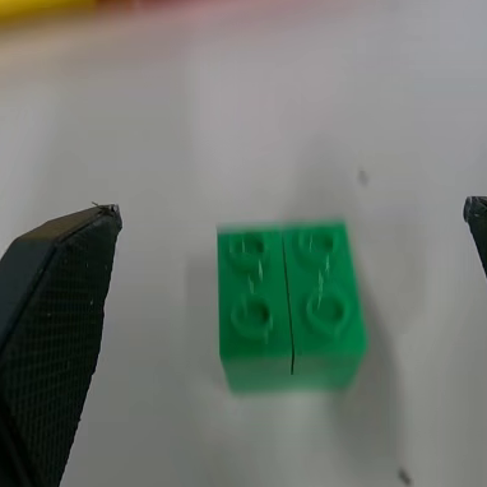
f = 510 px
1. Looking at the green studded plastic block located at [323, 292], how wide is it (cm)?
1.7 centimeters
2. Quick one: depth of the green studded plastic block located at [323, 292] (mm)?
122 millimeters
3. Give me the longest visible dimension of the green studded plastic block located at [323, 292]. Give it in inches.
1.8 inches
